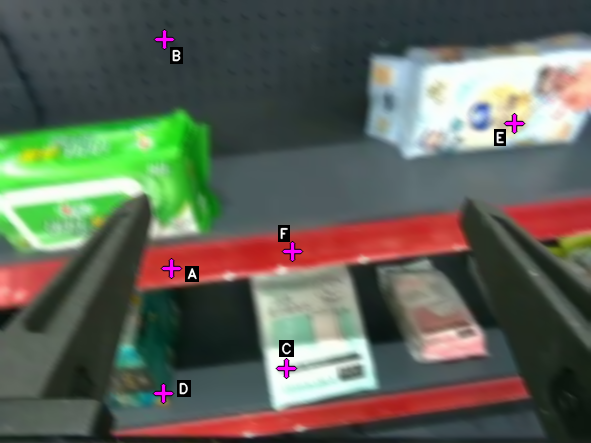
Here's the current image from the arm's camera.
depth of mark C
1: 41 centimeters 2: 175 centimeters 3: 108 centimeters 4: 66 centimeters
4
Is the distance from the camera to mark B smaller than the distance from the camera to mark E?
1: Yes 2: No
2
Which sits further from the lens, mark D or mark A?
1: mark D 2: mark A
1
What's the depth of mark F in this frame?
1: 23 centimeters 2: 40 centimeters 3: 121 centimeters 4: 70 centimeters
2
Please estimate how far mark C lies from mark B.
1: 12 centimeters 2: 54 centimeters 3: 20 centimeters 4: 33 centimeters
2
